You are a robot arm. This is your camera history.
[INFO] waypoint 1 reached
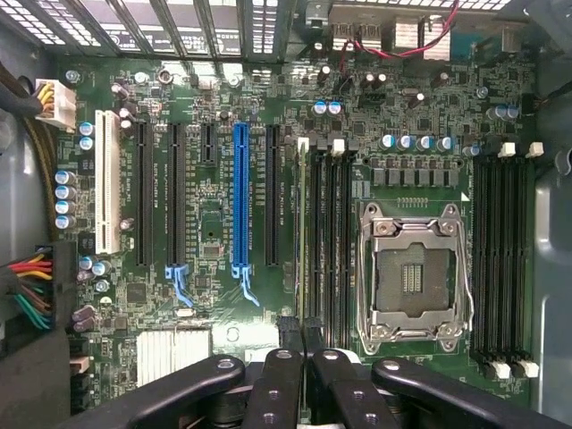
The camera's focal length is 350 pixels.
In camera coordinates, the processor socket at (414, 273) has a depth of 24 cm.
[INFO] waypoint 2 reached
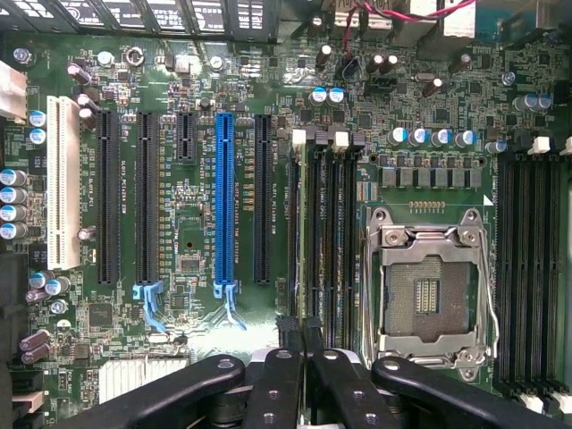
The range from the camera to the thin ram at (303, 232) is 19 cm.
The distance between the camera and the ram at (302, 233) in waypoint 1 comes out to 22 cm.
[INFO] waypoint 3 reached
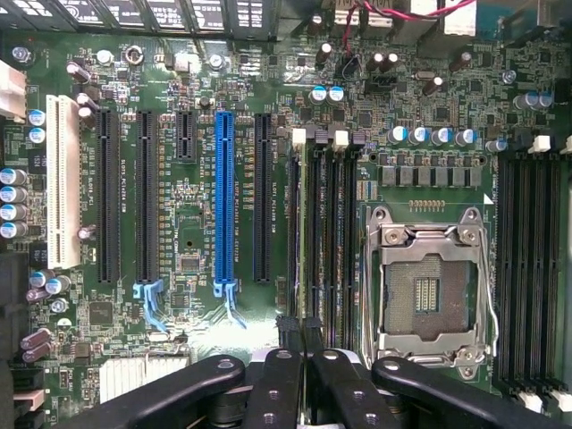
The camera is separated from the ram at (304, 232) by 19 cm.
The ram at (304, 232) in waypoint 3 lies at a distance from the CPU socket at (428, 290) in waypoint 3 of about 8 cm.
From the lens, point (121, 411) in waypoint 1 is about 8 cm away.
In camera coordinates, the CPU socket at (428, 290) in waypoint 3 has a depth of 20 cm.
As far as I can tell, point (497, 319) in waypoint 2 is 21 cm from the camera.
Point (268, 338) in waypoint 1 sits 23 cm from the camera.
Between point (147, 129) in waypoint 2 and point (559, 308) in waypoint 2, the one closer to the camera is point (147, 129) in waypoint 2.
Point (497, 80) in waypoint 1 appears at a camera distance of 24 cm.
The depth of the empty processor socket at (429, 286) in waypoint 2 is 20 cm.
